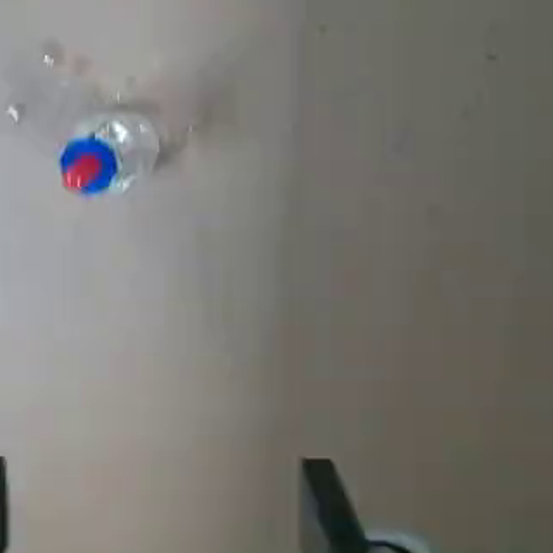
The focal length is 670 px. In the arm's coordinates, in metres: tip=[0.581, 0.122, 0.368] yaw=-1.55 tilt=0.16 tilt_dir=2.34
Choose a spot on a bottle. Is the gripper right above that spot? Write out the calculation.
Bottle: pixel (113, 151)
Spot straight below the gripper: (241, 207)
Error right in the image: about -0.074 m
Error up in the image: about 0.052 m
Image right, in the arm's axes = (cos(yaw), sin(yaw)) = (cos(-1.55), sin(-1.55)) = (0.021, -1.000)
Image up, in the arm's axes = (-sin(yaw), cos(yaw)) = (1.000, 0.021)
Move = error right * image right + error up * image up = -0.074 * (0.021, -1.000) + 0.052 * (1.000, 0.021) = (0.050, 0.075) m
Goal = tip + move = (0.581, 0.122) + (0.050, 0.075) = (0.631, 0.197) m
Length of the move = sqrt(0.050^2 + 0.075^2) = 0.090 m
Lined up (within 0.02 m)? 0.090 >= 0.02, so no
